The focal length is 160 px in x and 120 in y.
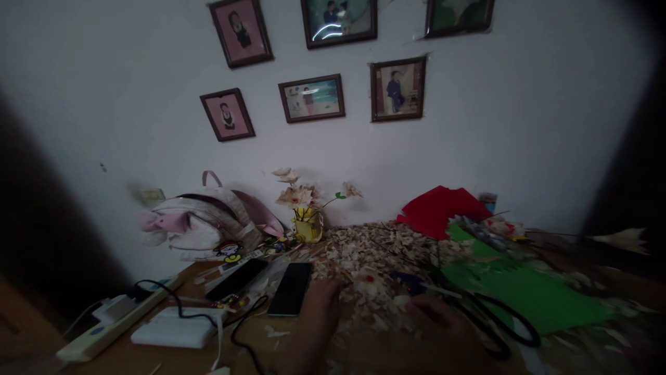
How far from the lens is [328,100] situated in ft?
1.71

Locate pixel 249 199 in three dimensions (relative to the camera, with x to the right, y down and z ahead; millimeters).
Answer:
(-346, 77, 672)

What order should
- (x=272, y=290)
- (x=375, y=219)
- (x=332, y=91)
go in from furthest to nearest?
1. (x=375, y=219)
2. (x=332, y=91)
3. (x=272, y=290)

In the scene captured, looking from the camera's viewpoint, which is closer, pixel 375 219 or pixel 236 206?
pixel 236 206

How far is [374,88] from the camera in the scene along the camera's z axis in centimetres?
49.5

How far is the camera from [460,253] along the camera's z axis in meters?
0.46

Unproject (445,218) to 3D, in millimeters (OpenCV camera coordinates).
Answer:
(410, 160, 590)

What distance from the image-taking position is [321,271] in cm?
45.1

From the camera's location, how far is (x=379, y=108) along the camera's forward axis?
0.51 meters

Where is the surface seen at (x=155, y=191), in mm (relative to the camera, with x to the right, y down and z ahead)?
(-832, 35, 762)

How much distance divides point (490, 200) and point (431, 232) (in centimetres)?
24.4

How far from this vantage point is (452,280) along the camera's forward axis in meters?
0.38

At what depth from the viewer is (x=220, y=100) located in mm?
571

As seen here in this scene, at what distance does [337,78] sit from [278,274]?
791 millimetres

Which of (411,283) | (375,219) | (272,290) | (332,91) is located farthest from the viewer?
(375,219)

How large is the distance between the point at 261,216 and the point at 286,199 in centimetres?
40.1

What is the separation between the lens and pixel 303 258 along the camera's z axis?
0.52m

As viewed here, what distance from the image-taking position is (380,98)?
1.653 ft

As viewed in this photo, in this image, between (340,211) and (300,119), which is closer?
(300,119)

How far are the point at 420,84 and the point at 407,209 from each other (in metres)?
0.53

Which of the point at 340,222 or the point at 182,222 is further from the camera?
the point at 340,222

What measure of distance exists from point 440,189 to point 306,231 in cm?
52.0

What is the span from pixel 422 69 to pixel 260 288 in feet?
2.97
